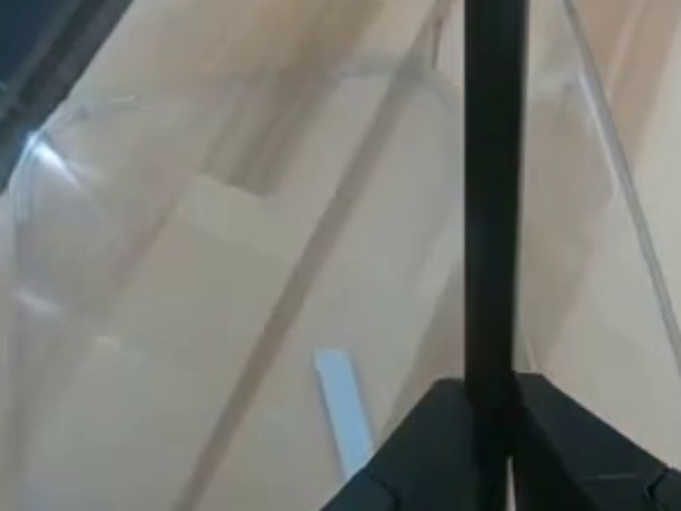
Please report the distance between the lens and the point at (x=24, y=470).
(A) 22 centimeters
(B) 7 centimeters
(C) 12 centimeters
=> A
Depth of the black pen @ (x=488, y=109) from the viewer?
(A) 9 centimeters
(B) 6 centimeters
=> A
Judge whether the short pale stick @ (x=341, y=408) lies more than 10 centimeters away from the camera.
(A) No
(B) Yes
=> B
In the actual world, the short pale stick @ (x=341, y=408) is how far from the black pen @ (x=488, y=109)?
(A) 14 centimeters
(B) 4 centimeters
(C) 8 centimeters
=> A
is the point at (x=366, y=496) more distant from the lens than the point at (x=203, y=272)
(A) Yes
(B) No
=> B
